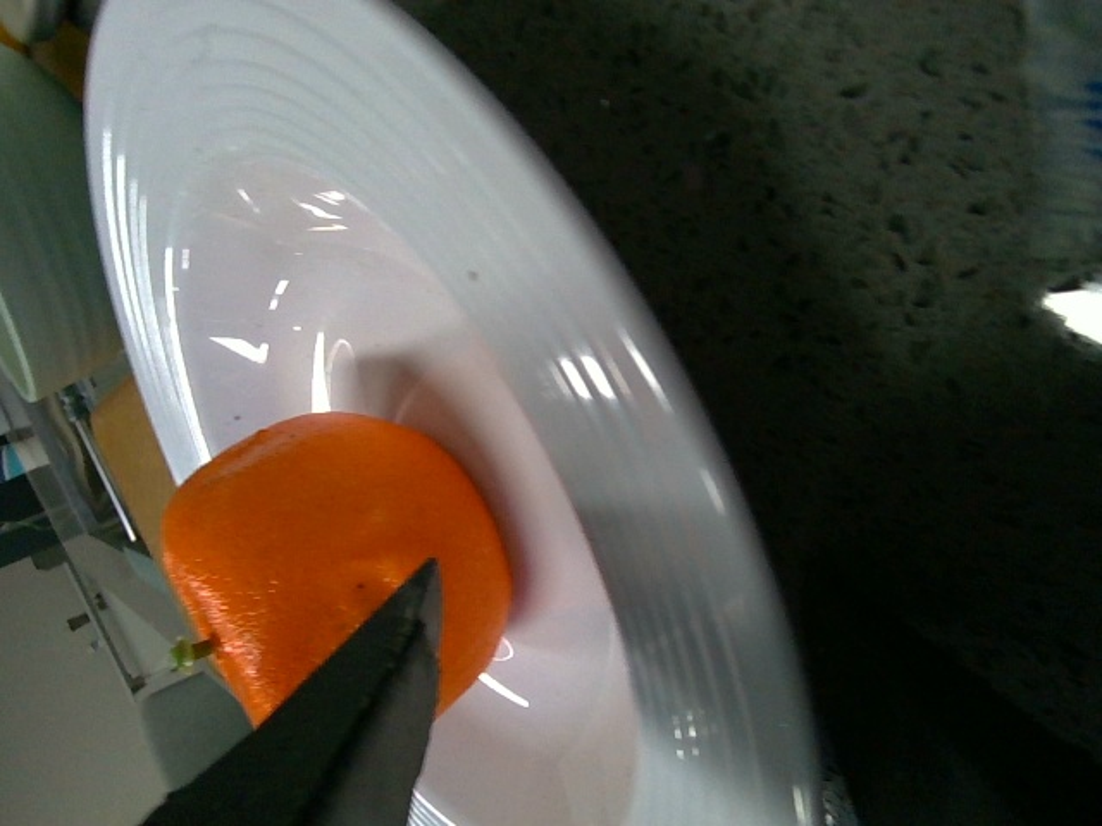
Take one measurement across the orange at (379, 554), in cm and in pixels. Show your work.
Physical size ≈ 5.8 cm
Endpoints: (213, 649), (480, 497)
Size in the image = √((480 - 213)² + (649 - 497)²) = 307 px
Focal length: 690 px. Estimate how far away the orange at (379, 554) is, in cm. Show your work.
Depth = focal length × physical size / size in the image = 690 × 5.8 / 307 = 13.0 cm
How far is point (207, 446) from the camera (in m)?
0.199
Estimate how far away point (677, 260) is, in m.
0.097
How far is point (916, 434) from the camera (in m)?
0.082
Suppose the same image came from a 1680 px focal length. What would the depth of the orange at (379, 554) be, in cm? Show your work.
Depth = focal length × physical size / size in the image = 1680 × 5.8 / 307 = 31.7 cm
